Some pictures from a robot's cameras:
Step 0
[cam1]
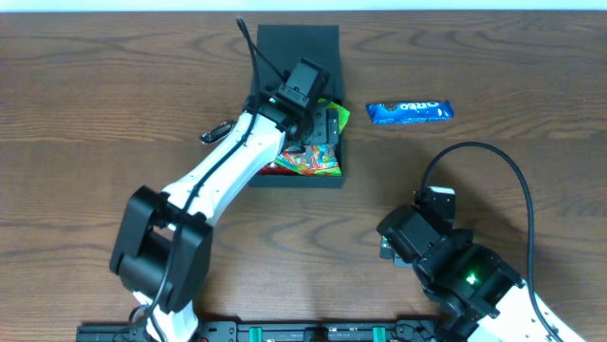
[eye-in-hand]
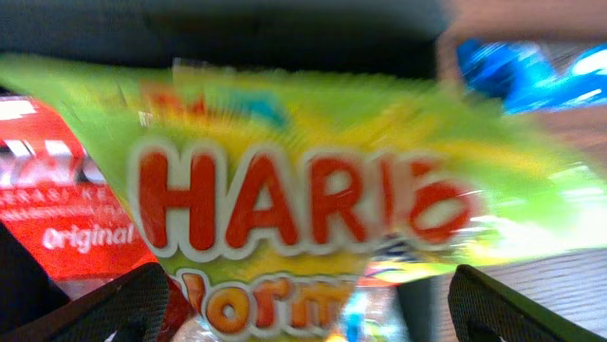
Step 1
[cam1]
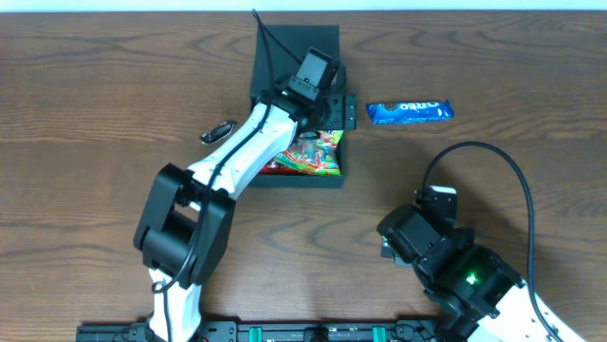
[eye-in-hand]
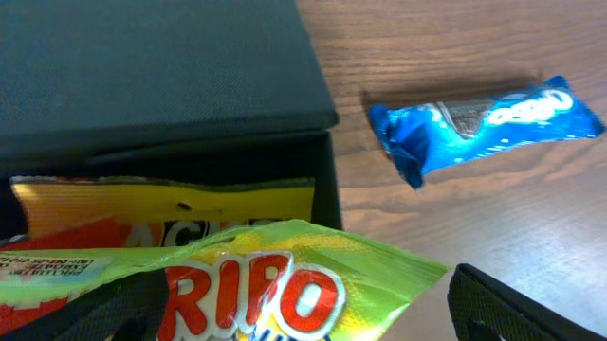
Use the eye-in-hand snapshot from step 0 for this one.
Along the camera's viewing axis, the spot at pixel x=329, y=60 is 14.8 cm out.
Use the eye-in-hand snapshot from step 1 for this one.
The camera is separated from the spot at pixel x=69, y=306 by 6.5 cm.
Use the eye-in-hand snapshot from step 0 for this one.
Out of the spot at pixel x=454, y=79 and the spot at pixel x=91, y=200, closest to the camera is the spot at pixel x=91, y=200.
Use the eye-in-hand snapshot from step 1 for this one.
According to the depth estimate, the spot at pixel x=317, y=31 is 19.7 cm from the camera.
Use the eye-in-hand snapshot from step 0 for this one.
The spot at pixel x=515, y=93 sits 19.0 cm from the camera.
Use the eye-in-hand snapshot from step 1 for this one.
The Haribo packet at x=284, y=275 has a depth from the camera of 9.2 cm.
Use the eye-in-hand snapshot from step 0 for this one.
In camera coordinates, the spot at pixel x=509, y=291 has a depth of 7.3 cm.
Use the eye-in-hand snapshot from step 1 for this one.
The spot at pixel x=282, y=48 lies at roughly 11.8 cm from the camera.
